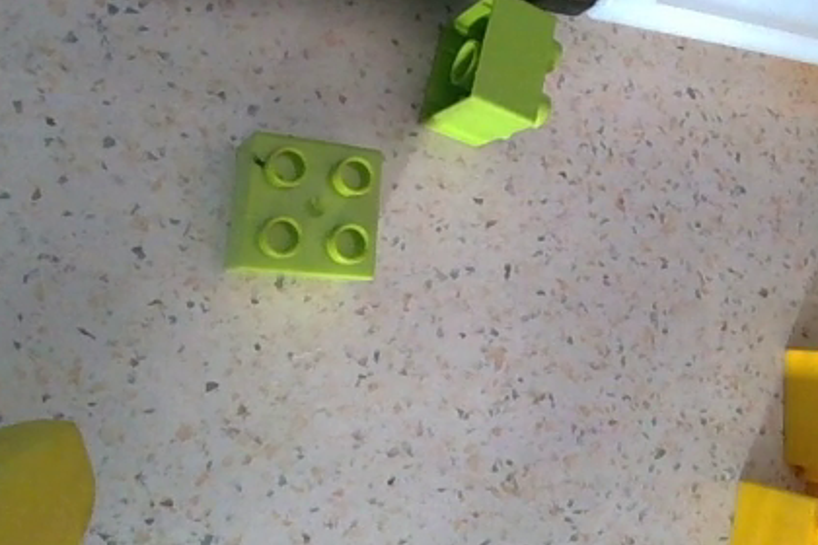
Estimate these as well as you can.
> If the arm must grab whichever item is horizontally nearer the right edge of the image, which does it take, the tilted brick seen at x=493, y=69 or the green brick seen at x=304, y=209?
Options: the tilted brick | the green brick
the tilted brick
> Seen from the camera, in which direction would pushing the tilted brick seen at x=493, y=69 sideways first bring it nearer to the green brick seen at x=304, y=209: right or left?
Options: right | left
left
